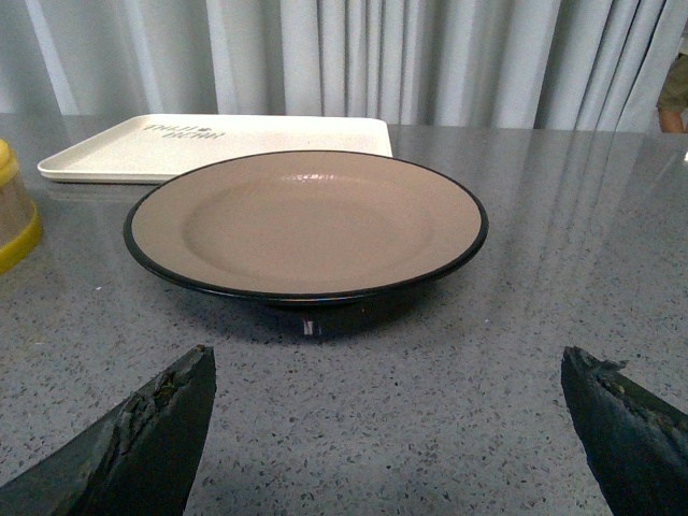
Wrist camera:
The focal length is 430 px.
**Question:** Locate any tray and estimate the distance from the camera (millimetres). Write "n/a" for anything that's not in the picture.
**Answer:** 321,139, 591 millimetres

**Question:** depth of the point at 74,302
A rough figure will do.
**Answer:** Approximately 267 millimetres.

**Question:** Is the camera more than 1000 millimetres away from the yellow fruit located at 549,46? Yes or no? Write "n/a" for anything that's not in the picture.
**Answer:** n/a

